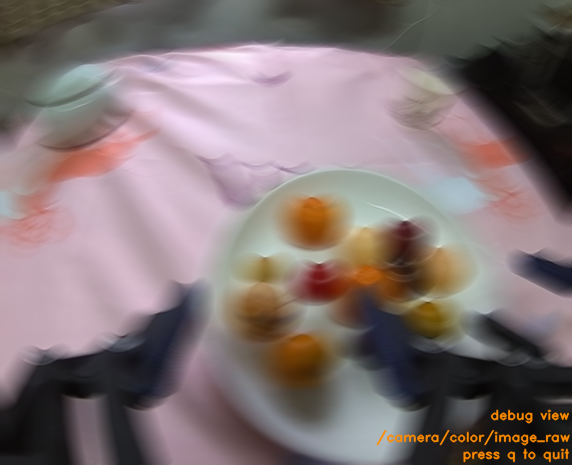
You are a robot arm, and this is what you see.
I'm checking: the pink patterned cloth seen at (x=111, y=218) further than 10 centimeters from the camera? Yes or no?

yes

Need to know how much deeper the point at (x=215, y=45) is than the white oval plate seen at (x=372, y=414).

67.5 centimeters

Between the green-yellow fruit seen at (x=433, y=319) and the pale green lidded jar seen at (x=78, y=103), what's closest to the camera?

the green-yellow fruit

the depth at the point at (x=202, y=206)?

27.4 centimeters

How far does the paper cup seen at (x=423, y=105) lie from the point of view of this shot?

34.7 centimeters

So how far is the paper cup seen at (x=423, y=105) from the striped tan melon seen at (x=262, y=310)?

35.0 centimeters

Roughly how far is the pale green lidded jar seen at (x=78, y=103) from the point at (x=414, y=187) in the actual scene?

41.1 centimeters

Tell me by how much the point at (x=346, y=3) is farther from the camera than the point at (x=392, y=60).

25.8 centimeters

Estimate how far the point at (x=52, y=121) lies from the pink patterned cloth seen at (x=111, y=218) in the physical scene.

18.3 centimeters

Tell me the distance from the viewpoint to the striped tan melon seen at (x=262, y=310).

18.1 centimeters

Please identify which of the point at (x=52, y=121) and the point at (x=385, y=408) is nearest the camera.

the point at (x=385, y=408)

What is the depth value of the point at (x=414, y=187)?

27.1 centimeters

